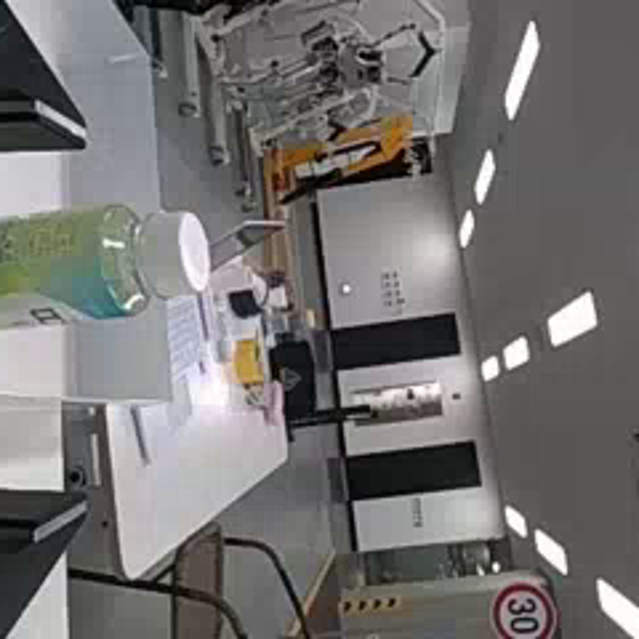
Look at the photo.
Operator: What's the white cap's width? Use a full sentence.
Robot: The real width of the white cap is roughly 3.6 cm.
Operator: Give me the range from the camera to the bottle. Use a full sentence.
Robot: Relative to the camera, the bottle sits at a depth of 26.5 cm.
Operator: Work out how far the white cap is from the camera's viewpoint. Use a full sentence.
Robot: From the viewpoint of this photo, the white cap is 27.8 cm away.
